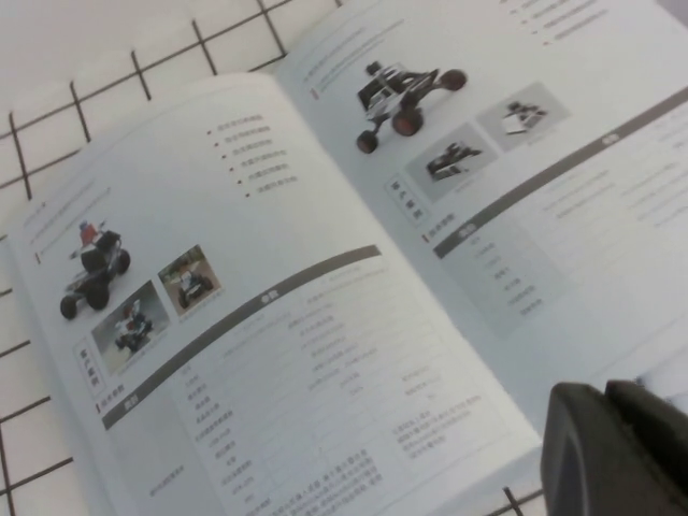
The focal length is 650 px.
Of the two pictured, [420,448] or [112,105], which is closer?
[420,448]

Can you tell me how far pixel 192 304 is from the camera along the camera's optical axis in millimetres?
349

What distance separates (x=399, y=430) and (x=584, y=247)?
5.22 inches

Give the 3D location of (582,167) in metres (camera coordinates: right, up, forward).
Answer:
(0.130, 0.053, 0.350)

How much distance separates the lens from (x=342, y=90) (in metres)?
0.407

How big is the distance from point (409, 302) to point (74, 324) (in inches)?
7.66

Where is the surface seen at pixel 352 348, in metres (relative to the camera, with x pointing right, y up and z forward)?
(0.006, -0.041, 0.323)

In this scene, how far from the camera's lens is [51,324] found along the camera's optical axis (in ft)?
1.272

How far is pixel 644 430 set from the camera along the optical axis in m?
0.091

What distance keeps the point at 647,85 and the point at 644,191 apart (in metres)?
0.070

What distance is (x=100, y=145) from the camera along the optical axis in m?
0.409

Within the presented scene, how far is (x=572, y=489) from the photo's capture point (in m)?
0.095

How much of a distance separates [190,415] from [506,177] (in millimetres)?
209

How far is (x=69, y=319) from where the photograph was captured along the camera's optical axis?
381 mm

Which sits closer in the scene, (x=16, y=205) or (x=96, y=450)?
(x=96, y=450)

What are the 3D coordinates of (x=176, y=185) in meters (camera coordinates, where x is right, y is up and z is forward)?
(-0.096, 0.048, 0.381)

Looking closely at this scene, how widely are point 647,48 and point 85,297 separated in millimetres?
356

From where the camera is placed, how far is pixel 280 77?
0.434 m

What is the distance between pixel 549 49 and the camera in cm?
38.7

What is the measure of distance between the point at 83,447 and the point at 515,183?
10.86 inches

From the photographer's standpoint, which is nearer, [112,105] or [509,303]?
[509,303]
